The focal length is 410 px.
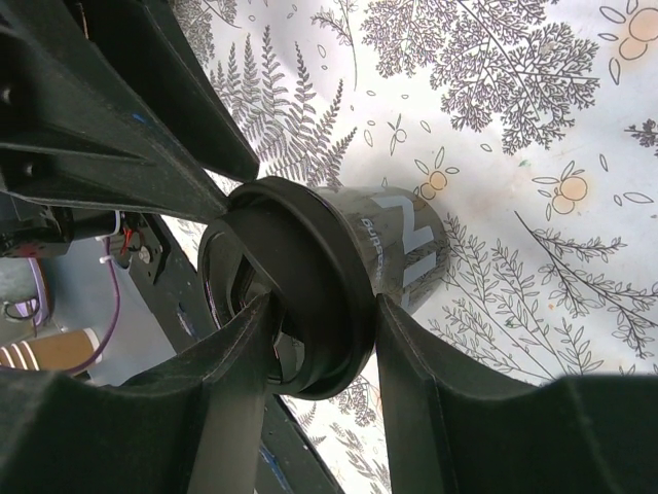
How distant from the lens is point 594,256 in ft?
0.545

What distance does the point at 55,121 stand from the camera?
13.6 cm

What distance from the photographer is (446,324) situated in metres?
0.220

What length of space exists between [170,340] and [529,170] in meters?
0.423

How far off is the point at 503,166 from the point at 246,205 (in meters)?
0.116

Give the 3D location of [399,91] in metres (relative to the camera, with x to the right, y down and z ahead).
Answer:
(0.036, -0.083, 0.208)

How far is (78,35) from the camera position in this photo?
0.394ft

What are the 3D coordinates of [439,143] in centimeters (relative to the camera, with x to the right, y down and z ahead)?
(5.5, -5.4, 20.0)

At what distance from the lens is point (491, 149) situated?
0.184 meters

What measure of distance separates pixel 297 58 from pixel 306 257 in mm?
169

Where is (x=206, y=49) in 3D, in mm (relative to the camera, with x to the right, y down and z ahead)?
(-94, -153, 305)

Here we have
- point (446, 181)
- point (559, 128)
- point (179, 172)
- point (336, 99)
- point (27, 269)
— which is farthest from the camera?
point (27, 269)

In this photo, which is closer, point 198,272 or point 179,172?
point 179,172

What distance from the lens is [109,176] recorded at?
15.1cm

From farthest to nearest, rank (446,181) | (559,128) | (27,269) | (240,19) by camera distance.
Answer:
(27,269) → (240,19) → (446,181) → (559,128)

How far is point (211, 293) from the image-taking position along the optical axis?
16.6 cm

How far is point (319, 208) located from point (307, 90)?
14.1 cm

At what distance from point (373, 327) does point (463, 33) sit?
14.7 cm

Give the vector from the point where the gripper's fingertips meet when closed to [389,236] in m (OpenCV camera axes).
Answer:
(0.025, -0.025, 0.008)

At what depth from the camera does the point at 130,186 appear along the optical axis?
0.153 metres

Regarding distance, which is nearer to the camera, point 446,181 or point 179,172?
point 179,172

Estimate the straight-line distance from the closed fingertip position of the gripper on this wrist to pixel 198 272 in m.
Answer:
0.056

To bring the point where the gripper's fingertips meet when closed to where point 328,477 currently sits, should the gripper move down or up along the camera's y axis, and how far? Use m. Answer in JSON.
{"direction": "down", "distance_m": 0.164}

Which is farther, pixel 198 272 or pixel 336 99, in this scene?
pixel 336 99

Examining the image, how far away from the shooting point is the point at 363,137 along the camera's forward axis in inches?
9.01

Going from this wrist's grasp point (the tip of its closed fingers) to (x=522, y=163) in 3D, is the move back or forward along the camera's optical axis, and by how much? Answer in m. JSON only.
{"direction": "forward", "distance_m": 0.027}

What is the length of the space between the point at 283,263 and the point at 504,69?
0.130 metres
